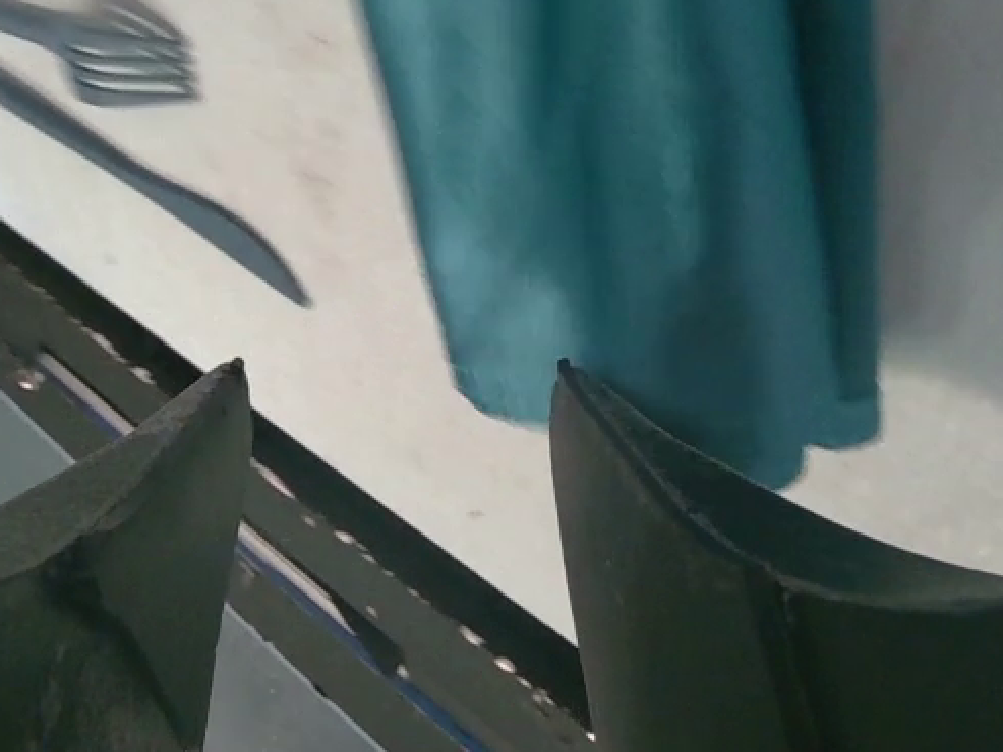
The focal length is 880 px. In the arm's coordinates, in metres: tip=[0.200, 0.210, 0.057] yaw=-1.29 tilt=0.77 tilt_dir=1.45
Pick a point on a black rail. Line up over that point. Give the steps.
Black rail: pixel (147, 360)
Going straight down, the gripper lands at: (476, 322)
Gap right in the image ~ -0.180 m
Gap up in the image ~ -0.130 m
Image right, in the arm's axes = (cos(yaw), sin(yaw)) = (cos(-1.29), sin(-1.29)) = (0.277, -0.961)
Image up, in the arm's axes = (-sin(yaw), cos(yaw)) = (0.961, 0.277)
Move = gap right * image right + gap up * image up = -0.180 * (0.277, -0.961) + (-0.130) * (0.961, 0.277) = (-0.175, 0.137) m
Goal = tip + move = (0.200, 0.210) + (-0.175, 0.137) = (0.025, 0.347) m
Distance to move = sqrt((-0.175)**2 + 0.137**2) = 0.222 m
Lined up before the move (within 0.02 m)? 0.222 >= 0.02, so no
